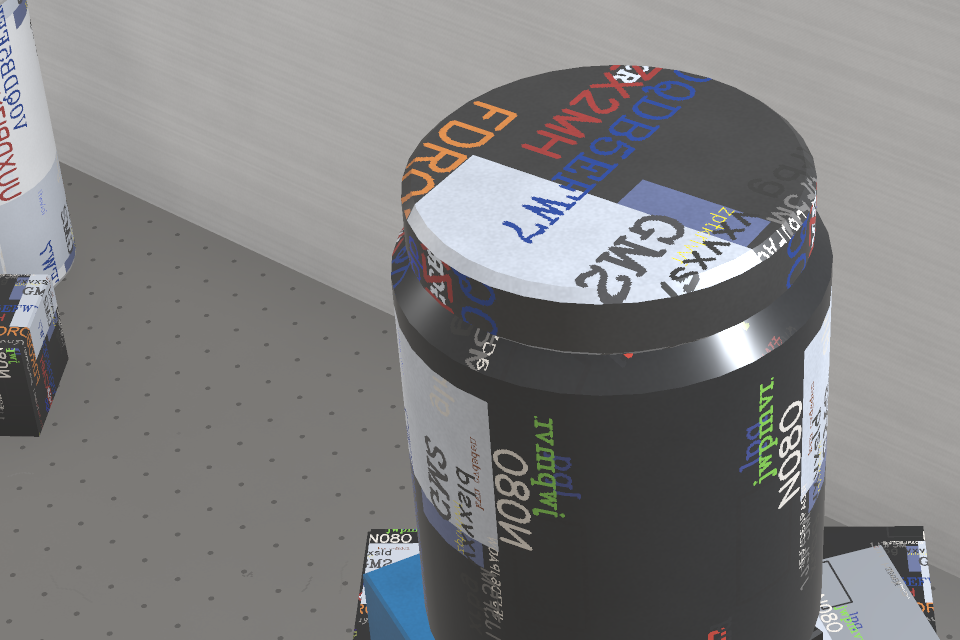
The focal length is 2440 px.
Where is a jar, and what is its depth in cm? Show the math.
Location: (615, 362)
Edges: (399, 352), (829, 352)
Span in pixels = 829 - 399 = 430 px
True span ≈ 8.2 cm
Distance from the camera = focal length · true span / span in pixels = 2440 · 8.2 / 430 = 46.5 cm
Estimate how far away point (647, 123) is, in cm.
47.0
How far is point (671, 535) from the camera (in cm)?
45.9
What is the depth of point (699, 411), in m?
0.443
